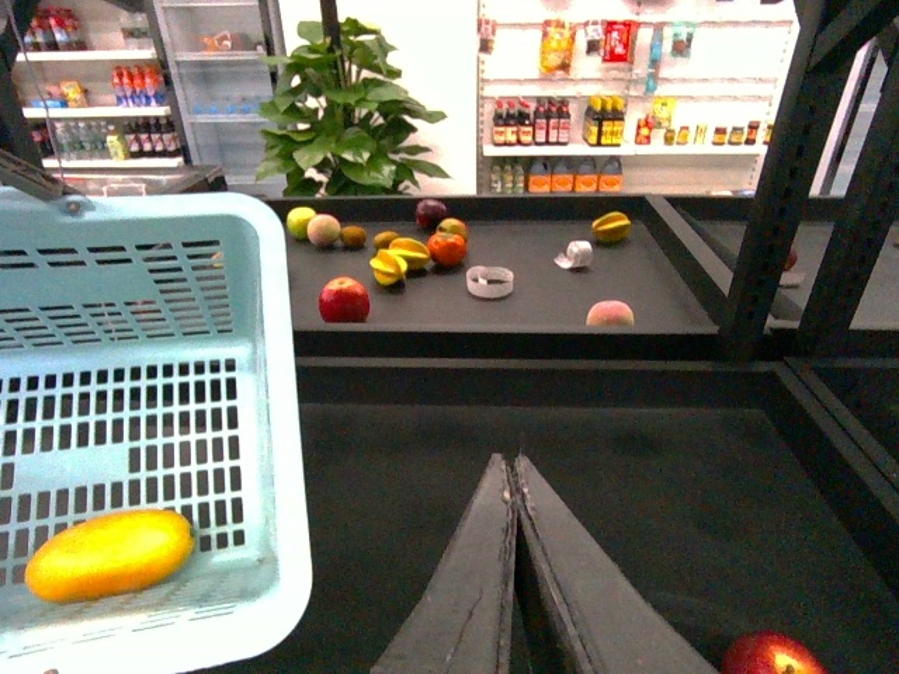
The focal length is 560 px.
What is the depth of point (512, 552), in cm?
8.0
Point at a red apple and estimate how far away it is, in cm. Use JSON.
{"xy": [344, 302], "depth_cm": 100.5}
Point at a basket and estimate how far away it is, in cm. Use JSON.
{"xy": [148, 379], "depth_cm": 51.5}
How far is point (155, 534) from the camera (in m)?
0.43
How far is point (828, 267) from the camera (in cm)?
79.2
